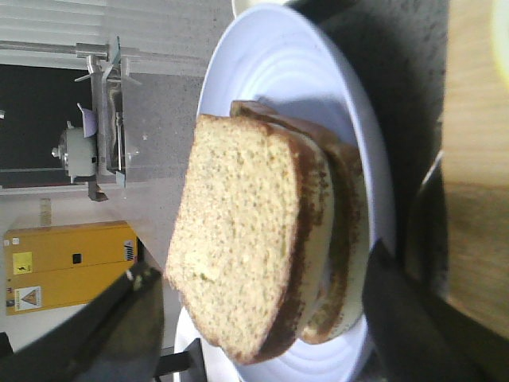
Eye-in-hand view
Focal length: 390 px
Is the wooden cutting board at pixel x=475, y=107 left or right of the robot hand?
right
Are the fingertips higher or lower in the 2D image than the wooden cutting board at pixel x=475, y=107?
lower
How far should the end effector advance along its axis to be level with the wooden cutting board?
1.9cm
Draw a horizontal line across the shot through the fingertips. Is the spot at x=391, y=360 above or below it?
below
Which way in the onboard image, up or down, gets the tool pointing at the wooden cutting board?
up
